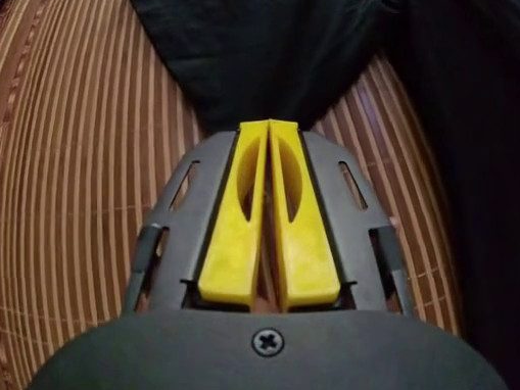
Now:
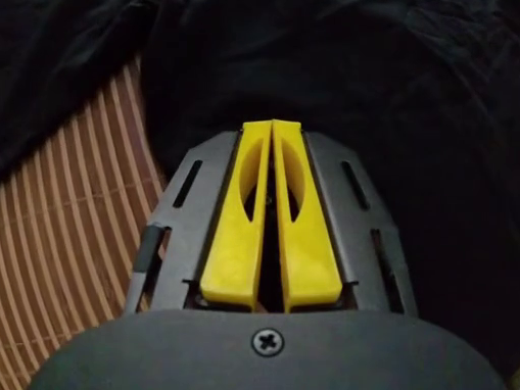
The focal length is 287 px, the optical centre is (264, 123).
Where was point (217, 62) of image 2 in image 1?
[454, 74]
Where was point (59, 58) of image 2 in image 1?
[310, 48]
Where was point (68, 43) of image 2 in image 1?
[317, 35]
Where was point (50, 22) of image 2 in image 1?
[291, 13]
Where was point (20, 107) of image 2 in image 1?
[271, 87]
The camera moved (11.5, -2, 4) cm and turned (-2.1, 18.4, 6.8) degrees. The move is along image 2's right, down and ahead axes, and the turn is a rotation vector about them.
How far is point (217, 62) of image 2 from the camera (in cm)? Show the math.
Match in image 1: (454, 74)
Lens distortion: too large to triangulate
Depth ~ 20.7 cm
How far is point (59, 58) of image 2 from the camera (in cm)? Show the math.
Match in image 1: (310, 48)
Lens distortion: too large to triangulate
Depth ~ 18.7 cm
